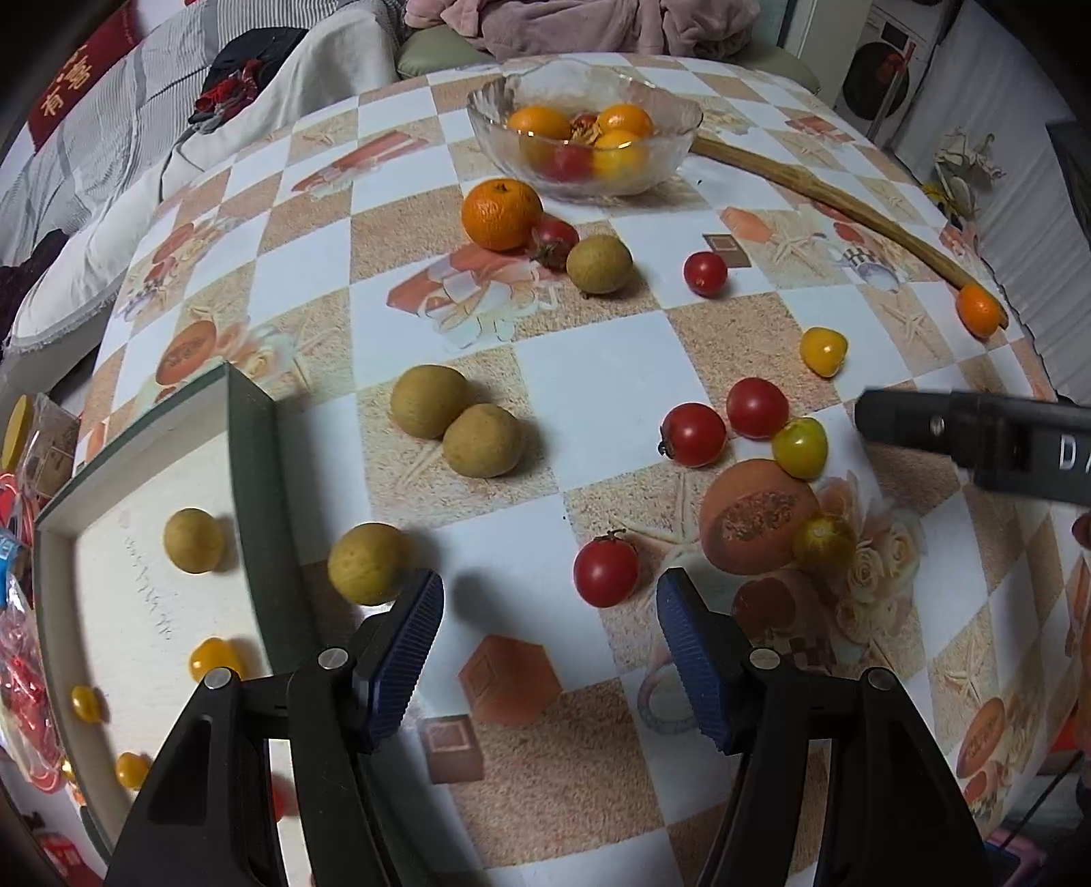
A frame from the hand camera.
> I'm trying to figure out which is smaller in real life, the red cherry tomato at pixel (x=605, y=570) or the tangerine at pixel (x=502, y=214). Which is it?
red cherry tomato
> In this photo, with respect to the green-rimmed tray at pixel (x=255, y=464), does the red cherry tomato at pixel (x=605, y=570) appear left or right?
right
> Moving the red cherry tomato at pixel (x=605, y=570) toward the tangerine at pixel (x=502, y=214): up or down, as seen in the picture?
up
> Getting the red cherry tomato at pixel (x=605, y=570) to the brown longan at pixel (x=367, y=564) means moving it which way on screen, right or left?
left
